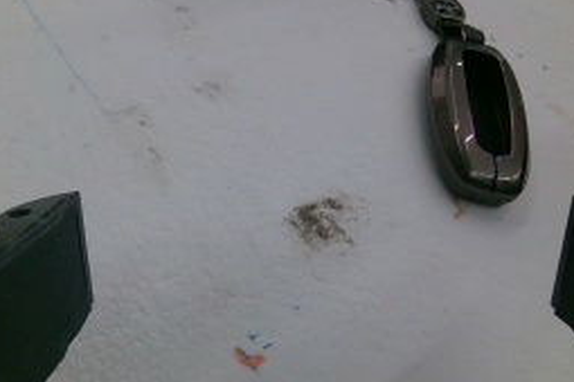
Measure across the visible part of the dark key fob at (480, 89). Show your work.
True span ≈ 3.7 cm
Edges: (429, 95), (516, 85)
Apparent span = √((516 − 429)² + (95 − 85)²) = 88 px
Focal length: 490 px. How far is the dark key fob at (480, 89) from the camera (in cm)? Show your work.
Distance from the camera = focal length × true span / apparent span = 490 × 3.7 / 88 = 20.6 cm
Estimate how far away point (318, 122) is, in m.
0.20
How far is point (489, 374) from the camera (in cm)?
14.8
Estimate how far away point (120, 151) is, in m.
0.18
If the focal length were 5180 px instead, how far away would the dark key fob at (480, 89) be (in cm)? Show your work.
Distance from the camera = focal length × true span / apparent span = 5180 × 3.7 / 88 = 217.8 cm
